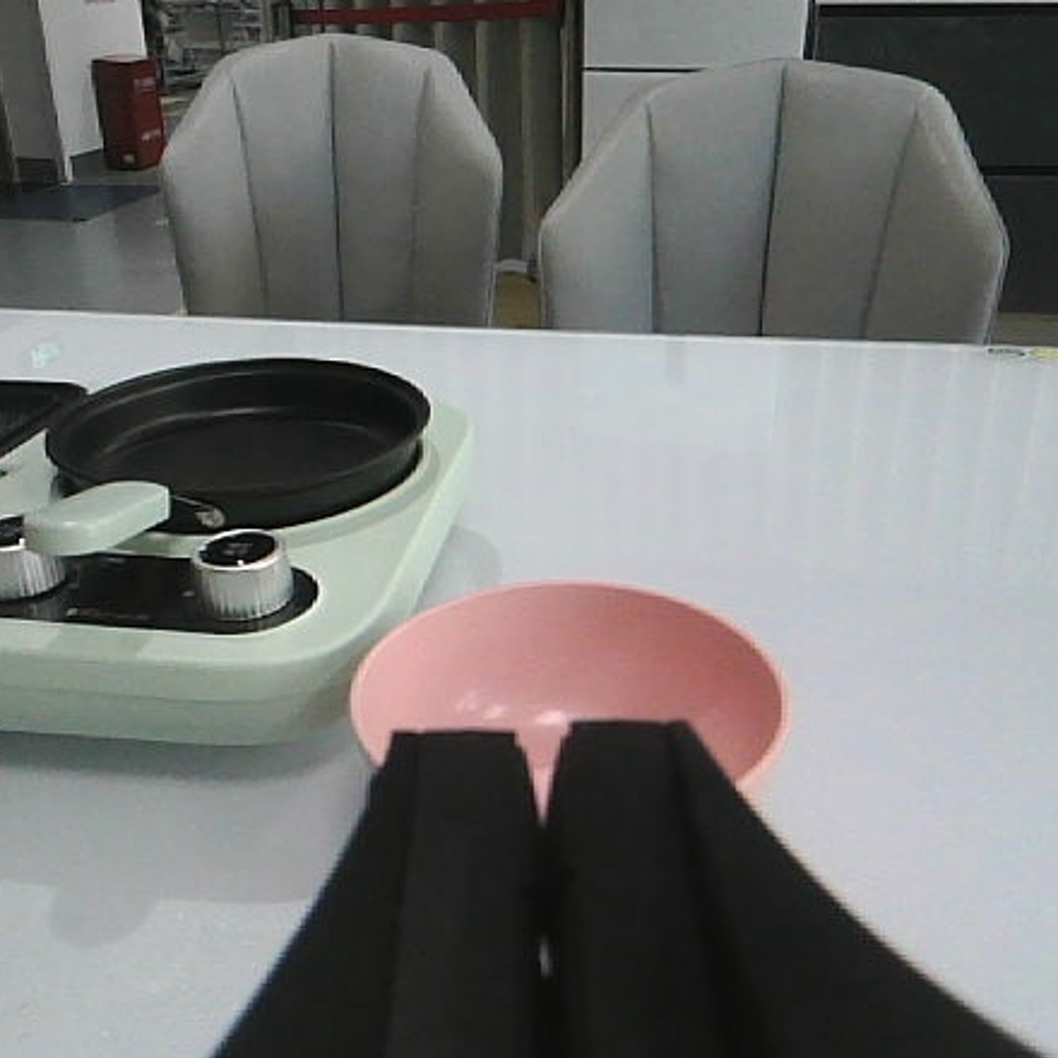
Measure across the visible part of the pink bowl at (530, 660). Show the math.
Real span ≈ 13.1 cm
Edges: (352, 692), (785, 692)
Apparent span = 785 - 352 = 433 px
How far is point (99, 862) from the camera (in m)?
0.379
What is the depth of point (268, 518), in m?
0.461
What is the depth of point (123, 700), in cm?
39.0
